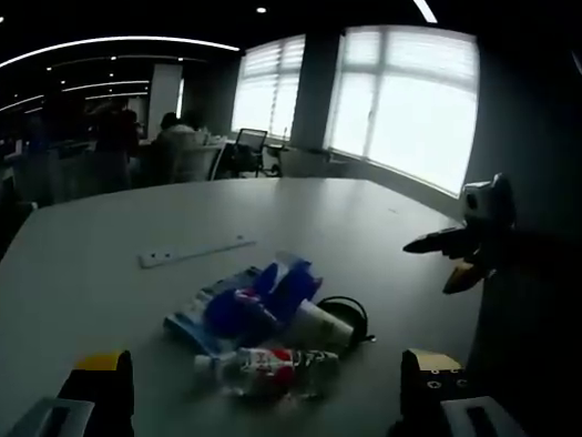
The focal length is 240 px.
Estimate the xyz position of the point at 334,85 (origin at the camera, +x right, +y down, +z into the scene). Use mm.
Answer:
(553, -1685, 2611)

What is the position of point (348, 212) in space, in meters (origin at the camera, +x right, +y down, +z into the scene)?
(0.208, -0.024, 0.838)

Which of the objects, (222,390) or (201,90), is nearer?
(222,390)

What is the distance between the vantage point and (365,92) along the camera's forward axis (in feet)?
7.81

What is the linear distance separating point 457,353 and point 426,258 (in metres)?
0.34

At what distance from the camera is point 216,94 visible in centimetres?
452.2

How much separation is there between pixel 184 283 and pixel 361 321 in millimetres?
330

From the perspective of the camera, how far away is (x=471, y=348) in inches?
12.04

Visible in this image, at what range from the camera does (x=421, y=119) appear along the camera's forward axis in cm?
193.0

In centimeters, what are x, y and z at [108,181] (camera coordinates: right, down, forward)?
(-93.0, -22.0, 93.4)

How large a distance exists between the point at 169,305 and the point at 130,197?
61.7 centimetres

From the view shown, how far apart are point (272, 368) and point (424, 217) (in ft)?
3.16

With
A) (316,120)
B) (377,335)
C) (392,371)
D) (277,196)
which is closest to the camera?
(392,371)

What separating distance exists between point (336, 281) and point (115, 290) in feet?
1.46

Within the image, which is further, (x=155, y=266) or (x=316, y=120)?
(x=316, y=120)

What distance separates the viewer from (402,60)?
1893mm

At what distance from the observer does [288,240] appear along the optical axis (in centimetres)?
60.0

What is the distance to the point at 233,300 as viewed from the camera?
0.35 meters

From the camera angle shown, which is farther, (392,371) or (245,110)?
(245,110)

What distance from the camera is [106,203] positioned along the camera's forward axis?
68.8 cm

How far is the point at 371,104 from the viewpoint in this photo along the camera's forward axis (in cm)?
235.5

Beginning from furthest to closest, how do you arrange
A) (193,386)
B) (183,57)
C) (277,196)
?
1. (183,57)
2. (277,196)
3. (193,386)

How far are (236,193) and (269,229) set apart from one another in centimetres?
29.8
